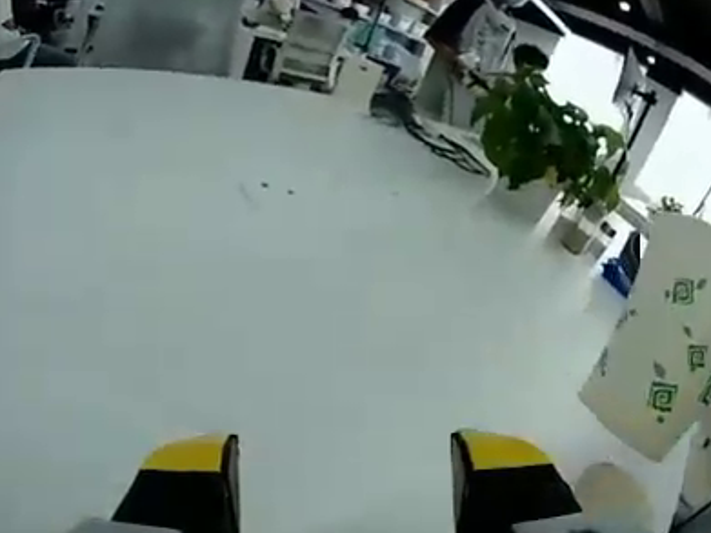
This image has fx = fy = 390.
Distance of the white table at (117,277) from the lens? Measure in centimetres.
26.5 cm

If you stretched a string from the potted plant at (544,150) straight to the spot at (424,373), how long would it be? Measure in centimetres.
58.0 cm

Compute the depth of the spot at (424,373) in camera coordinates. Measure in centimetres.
31.2 cm

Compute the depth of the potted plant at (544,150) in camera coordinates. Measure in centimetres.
67.4 cm

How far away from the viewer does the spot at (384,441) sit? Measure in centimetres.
24.5 cm

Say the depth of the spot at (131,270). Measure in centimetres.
27.9 cm

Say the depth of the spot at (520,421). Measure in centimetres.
30.0 cm

